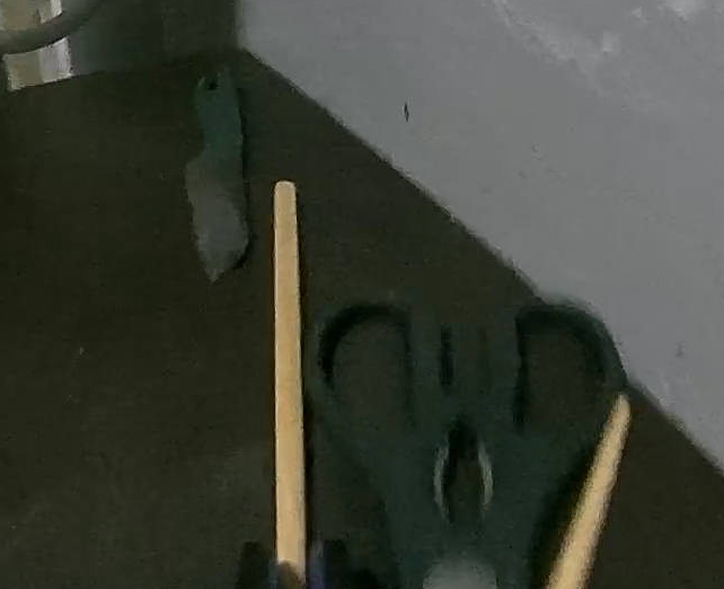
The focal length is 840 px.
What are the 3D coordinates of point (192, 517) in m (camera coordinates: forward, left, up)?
(0.189, 0.040, -0.052)

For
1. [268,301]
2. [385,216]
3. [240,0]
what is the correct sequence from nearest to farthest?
[268,301]
[385,216]
[240,0]

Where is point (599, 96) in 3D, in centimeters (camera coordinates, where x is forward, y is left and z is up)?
(21.6, -6.4, 5.4)

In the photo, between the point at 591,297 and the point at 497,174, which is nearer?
the point at 591,297

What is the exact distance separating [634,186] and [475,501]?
9.4cm

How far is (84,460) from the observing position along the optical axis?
0.671ft

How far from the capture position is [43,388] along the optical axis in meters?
0.229

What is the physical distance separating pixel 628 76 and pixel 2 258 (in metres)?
0.225

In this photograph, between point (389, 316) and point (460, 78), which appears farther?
point (460, 78)

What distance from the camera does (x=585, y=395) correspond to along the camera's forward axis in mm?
215

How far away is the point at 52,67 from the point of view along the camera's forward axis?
67.7cm

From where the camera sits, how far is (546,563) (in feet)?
0.570

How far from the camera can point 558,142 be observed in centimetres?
24.0

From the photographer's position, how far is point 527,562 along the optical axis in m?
0.166

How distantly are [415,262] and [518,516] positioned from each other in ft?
0.397

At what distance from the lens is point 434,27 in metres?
0.288

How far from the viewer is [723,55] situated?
0.170 metres

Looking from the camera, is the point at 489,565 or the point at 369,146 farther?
the point at 369,146

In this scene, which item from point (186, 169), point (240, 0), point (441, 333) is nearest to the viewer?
point (441, 333)

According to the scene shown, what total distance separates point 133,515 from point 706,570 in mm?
135

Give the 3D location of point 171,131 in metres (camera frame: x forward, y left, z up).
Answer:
(0.389, 0.090, 0.079)

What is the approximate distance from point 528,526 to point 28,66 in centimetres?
67.1

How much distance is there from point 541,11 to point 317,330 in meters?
0.113
